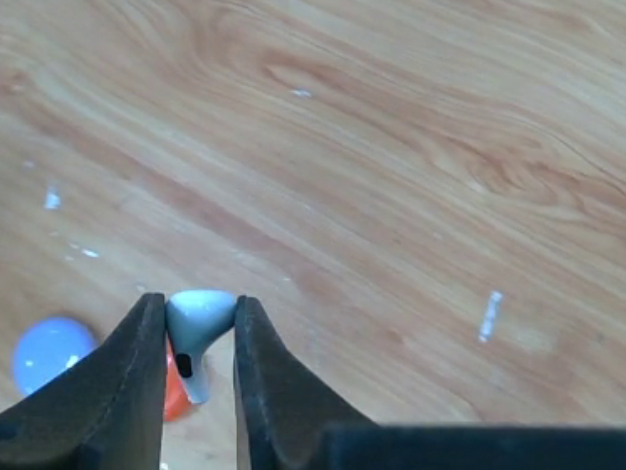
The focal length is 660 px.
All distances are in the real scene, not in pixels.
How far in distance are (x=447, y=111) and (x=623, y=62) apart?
91mm

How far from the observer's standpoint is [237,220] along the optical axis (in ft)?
1.186

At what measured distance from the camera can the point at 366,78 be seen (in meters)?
0.369

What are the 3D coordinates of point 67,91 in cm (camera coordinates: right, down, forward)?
(-15.0, -8.8, 38.5)

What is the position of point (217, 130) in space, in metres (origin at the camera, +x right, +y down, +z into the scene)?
(-0.055, -0.060, 0.371)

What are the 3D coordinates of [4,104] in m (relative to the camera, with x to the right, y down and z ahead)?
(-0.193, -0.082, 0.387)

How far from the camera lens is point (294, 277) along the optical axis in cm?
35.3

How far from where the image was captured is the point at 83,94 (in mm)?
383

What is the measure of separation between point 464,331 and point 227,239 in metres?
0.133

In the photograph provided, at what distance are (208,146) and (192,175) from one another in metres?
0.019

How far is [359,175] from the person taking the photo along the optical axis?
14.15 inches

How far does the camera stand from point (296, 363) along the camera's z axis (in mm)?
104

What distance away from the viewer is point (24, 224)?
1.224ft

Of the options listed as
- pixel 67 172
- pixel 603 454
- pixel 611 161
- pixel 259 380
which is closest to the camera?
pixel 603 454

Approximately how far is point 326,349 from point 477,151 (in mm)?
131

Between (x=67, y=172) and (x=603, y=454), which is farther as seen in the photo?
(x=67, y=172)

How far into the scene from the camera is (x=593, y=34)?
1.184ft

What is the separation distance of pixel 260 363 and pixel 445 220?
0.262m

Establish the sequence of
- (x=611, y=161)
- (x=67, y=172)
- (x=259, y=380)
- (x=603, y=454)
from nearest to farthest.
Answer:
(x=603, y=454) → (x=259, y=380) → (x=611, y=161) → (x=67, y=172)

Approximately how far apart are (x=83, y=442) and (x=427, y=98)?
0.323 meters

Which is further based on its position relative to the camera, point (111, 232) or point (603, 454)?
point (111, 232)

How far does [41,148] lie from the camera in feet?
1.247
